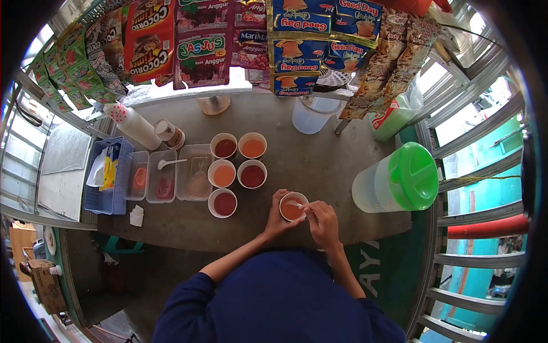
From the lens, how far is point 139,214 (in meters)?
0.477

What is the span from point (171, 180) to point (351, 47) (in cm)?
58.7

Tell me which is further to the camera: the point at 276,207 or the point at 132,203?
the point at 132,203

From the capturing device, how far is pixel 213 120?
1.921 feet

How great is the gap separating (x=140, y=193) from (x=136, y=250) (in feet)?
3.352

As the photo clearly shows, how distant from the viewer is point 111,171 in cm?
44.4

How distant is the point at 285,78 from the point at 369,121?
0.489 meters

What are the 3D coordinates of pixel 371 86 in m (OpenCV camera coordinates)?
(0.209, -0.180, 0.271)

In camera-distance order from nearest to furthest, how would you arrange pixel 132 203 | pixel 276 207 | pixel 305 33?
pixel 305 33
pixel 276 207
pixel 132 203

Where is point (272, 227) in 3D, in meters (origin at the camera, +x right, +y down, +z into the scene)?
(0.013, 0.128, 0.433)

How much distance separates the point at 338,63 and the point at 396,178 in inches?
9.91

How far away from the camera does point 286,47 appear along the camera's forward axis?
0.198m

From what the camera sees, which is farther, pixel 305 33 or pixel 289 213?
pixel 289 213

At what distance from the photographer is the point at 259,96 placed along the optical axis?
586mm

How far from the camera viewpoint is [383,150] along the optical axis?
564 millimetres

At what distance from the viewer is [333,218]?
1.157ft

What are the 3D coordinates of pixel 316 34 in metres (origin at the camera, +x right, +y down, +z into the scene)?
(0.068, -0.195, 0.176)

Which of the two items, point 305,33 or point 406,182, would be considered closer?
point 305,33

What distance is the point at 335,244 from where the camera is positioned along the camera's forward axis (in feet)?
1.129

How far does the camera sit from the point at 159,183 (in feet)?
1.672

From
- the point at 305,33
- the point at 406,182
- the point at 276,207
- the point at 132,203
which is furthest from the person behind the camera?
the point at 132,203

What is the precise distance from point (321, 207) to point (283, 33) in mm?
333

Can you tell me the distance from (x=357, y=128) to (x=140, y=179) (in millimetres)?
822
